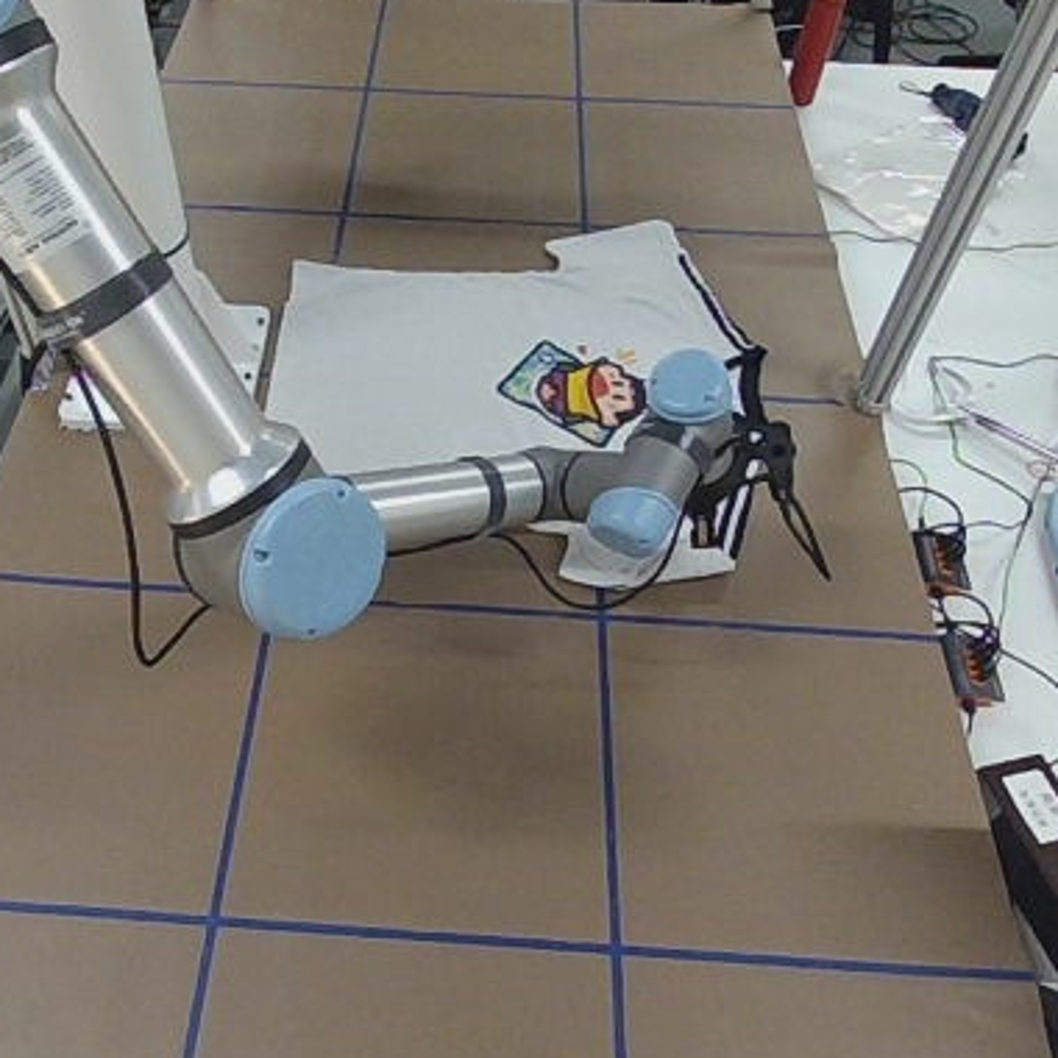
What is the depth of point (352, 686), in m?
1.183
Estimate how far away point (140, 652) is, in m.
1.195
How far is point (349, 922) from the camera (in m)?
1.023
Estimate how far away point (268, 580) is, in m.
0.692
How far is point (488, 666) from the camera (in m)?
1.200
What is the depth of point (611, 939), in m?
1.011
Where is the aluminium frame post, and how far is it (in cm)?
(973, 187), 115.4 cm
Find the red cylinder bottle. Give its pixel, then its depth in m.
(822, 26), 1.997 m
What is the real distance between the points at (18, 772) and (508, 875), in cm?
54.0
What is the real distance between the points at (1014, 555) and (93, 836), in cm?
126.6
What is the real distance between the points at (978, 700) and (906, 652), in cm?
15.0
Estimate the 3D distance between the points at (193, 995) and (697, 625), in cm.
70.1
